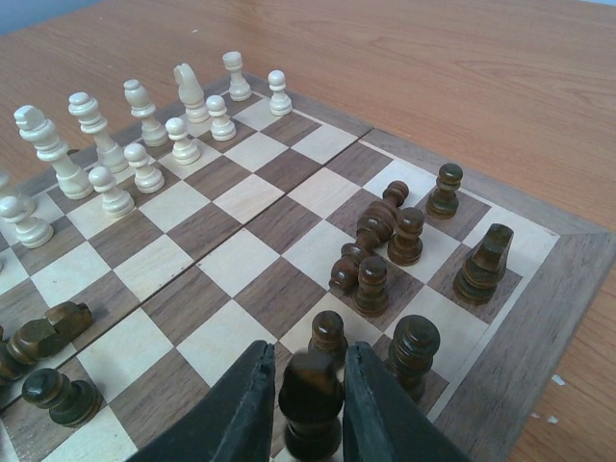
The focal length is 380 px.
Need depth of the board at column 241, row 260 from the camera. Answer in a sentence. Answer: The picture puts the board at column 241, row 260 at a depth of 0.181 meters.
From this vantage point, how far off is pixel column 492, row 220? Answer in a sentence. Answer: The picture puts pixel column 492, row 220 at a depth of 0.185 meters.
Which is at less depth: pixel column 501, row 346 or pixel column 554, row 15? Answer in a sentence. Answer: Depth-wise, of pixel column 501, row 346 and pixel column 554, row 15, the nearer is pixel column 501, row 346.
camera to pixel column 106, row 338 distance pls
Answer in a sentence. Answer: The distance from the camera to pixel column 106, row 338 is 0.159 meters.
Is pixel column 452, row 360 out past 0.32 meters from the camera? Answer: No
